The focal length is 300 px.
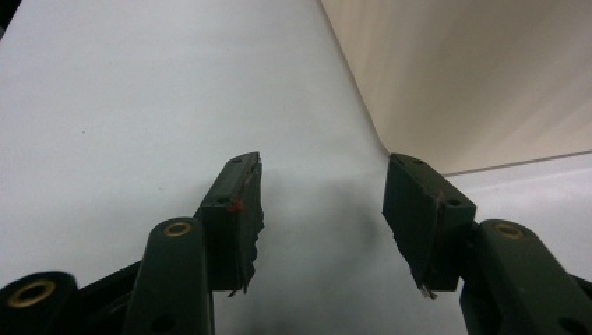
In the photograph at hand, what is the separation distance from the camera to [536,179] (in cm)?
12.0

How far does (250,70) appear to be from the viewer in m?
0.153

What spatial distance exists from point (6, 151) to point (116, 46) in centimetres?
7.2

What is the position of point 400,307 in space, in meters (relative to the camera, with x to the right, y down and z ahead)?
(0.033, 0.044, 0.095)

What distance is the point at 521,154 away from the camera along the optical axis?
11.7 centimetres

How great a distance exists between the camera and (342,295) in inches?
3.83

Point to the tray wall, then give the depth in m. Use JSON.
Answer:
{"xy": [490, 77], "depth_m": 0.081}

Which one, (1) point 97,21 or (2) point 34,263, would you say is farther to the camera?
(1) point 97,21

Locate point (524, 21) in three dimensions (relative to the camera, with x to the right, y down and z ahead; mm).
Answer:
(51, -32, 67)

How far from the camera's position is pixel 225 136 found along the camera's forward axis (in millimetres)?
131

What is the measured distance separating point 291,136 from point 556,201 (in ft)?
0.348

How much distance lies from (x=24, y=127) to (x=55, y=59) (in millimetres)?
45

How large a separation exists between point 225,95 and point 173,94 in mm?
25

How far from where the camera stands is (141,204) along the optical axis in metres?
0.114

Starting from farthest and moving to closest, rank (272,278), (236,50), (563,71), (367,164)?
(236,50), (367,164), (272,278), (563,71)

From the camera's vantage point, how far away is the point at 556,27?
6.6cm

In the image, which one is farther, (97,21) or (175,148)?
(97,21)

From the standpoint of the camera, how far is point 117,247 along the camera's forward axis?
105mm
